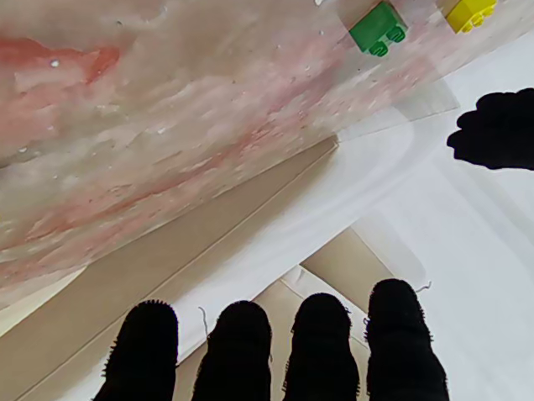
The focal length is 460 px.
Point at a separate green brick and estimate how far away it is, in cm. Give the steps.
Pixel: (377, 31)
Edge pixels: (359, 47), (399, 15)
Size in pixels = sqrt((399 - 359)^2 + (47 - 15)^2) = 51 px
True size: about 3.4 cm
Distance = focal length * true size / size in pixels = 460 * 3.4 / 51 = 30.7 cm
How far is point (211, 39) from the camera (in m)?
0.230
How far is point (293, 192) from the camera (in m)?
0.603
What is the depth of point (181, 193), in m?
0.452
